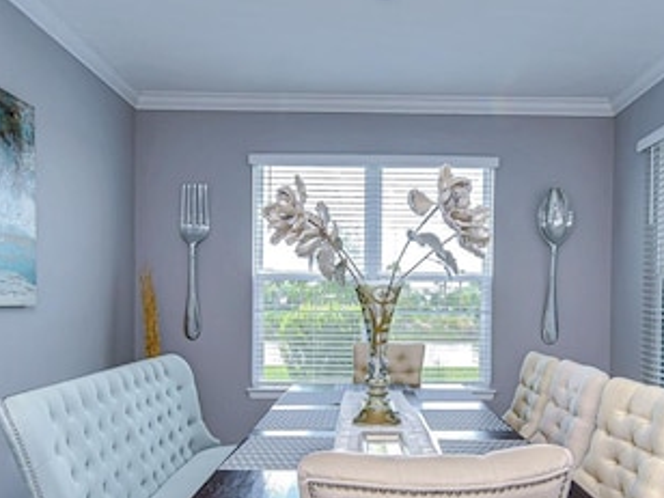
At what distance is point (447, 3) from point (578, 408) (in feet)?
6.42

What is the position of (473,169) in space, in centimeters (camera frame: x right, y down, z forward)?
(102, -56, 442)

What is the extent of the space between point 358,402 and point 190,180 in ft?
7.95

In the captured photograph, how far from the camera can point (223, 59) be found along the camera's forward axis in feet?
12.4

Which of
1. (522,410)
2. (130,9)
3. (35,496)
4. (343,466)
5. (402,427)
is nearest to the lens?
(343,466)

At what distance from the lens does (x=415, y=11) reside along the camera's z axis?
307 centimetres

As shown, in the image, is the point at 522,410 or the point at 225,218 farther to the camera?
the point at 225,218

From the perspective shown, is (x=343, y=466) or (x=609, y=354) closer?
(x=343, y=466)

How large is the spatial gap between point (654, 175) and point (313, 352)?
2.52 m

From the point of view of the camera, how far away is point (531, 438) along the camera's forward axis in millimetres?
2268

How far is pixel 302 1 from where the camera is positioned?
3.01m

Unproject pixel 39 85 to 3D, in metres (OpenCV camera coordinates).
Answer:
(-1.43, -0.80, 3.26)

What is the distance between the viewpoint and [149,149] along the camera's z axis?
4510mm

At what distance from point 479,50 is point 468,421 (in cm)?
217

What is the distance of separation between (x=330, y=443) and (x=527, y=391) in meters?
1.04

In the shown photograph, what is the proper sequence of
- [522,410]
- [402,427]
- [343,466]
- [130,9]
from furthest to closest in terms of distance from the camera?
[130,9] > [522,410] > [402,427] > [343,466]

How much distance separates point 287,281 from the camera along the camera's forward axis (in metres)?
4.46

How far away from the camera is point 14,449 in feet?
5.21

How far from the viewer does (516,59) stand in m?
3.63

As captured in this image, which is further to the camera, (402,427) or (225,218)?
(225,218)

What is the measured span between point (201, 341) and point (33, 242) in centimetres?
159

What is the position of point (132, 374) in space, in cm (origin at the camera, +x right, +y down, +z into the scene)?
(-76, 49, 245)

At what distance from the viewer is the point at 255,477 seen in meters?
1.67
